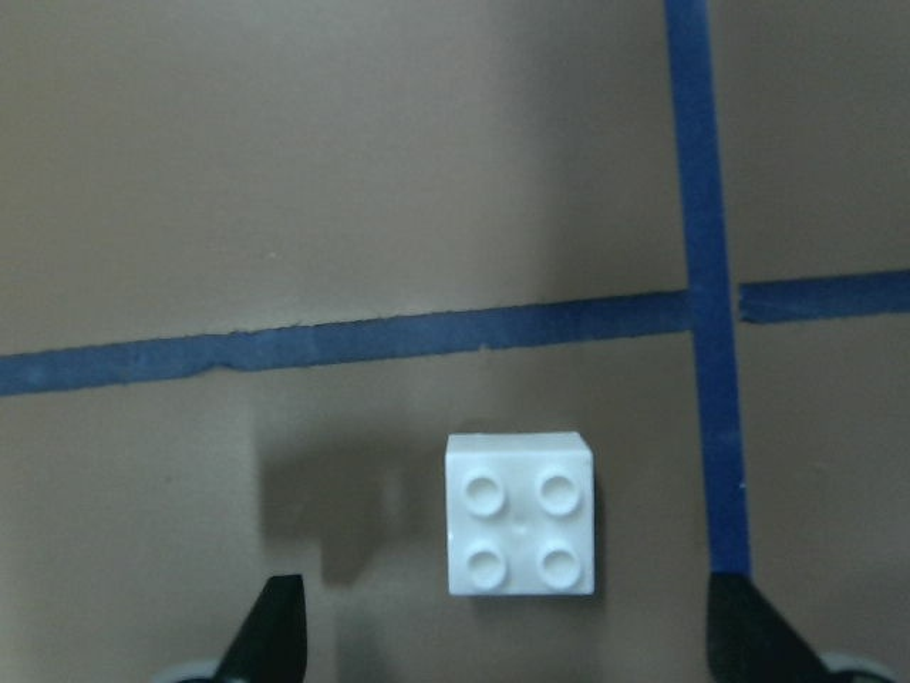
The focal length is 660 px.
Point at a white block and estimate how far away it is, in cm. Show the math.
Pixel: (519, 490)
Endpoints: (520, 434), (520, 594)
Apparent span = 594 - 434 = 160 px
Physical span ≈ 3.6 cm
Depth = focal length * physical span / apparent span = 660 * 3.6 / 160 = 14.8 cm
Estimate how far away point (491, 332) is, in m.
0.164
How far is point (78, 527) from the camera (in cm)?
16.9
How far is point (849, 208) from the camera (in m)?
0.160
